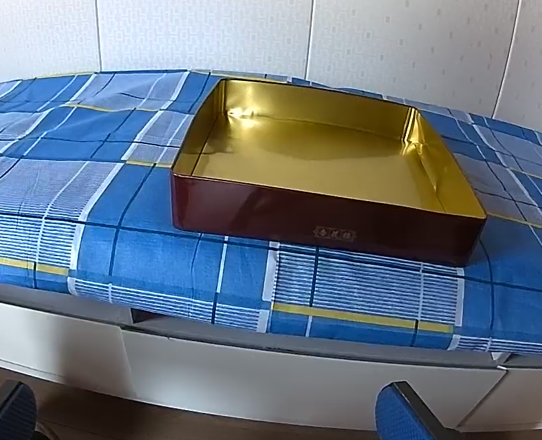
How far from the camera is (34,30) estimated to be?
692 millimetres

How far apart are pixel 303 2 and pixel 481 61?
0.369 m

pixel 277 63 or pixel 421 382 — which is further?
pixel 277 63

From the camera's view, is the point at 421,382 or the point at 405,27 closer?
the point at 421,382

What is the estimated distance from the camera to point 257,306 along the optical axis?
0.358 m

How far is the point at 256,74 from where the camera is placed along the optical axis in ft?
2.503

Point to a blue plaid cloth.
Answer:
(49,212)

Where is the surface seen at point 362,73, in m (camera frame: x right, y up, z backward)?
(0.184, 0.283, -0.755)

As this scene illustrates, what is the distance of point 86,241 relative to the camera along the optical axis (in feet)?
1.184

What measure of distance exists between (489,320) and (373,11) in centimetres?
57.6

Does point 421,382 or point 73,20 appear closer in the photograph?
point 421,382

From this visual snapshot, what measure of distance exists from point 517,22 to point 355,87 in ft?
1.272

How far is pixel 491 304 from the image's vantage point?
1.219 feet

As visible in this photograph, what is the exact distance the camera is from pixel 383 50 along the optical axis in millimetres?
725

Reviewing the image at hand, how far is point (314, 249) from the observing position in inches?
14.77

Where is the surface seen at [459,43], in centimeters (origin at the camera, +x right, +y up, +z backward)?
(37.8, 35.0, -70.0)

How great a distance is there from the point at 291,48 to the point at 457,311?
22.28 inches

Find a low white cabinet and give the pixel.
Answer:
[242, 377]

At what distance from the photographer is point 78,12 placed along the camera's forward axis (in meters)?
0.678
